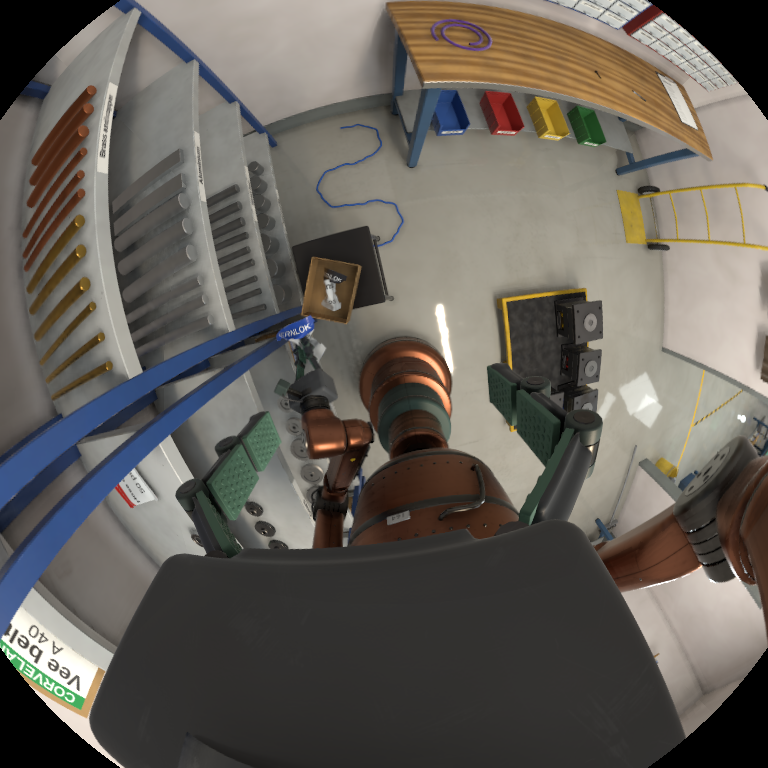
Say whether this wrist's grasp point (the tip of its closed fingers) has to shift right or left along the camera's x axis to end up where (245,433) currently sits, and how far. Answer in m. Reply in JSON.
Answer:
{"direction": "left", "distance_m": 0.074}

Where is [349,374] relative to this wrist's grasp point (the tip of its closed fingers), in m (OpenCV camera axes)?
(-0.203, -0.071, 1.501)

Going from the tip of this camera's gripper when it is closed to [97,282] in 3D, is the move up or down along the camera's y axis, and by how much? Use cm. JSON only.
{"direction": "up", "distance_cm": 17.6}

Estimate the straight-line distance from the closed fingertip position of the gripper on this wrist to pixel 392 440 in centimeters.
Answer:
80.4

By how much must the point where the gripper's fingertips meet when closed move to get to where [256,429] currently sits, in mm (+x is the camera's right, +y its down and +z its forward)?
(-70, 12, -20)

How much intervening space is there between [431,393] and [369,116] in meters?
1.611

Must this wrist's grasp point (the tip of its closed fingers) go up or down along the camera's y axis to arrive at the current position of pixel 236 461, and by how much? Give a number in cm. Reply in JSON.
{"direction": "down", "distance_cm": 2.5}

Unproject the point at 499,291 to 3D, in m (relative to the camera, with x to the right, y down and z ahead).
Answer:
(0.676, -0.541, 1.488)

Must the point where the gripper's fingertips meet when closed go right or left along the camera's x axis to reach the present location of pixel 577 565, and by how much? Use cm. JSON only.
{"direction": "right", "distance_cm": 3.3}

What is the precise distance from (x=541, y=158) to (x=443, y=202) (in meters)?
0.786

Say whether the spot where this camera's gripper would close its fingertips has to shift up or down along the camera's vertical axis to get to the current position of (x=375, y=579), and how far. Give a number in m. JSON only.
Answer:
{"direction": "down", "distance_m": 0.017}

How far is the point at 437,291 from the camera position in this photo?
1496 mm

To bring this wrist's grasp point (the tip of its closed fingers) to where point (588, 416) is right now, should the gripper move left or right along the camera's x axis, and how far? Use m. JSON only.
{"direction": "right", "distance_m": 0.081}

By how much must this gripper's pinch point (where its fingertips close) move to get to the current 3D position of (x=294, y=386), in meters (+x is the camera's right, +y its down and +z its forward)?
(-0.189, -0.009, 0.414)

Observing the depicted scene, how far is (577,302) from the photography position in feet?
4.313

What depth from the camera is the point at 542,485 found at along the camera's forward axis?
67 mm

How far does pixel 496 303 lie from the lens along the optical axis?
1514mm

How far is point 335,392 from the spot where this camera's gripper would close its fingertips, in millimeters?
432

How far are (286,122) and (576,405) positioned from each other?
236.9 centimetres

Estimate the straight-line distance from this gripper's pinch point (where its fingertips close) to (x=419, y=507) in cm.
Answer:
37.6
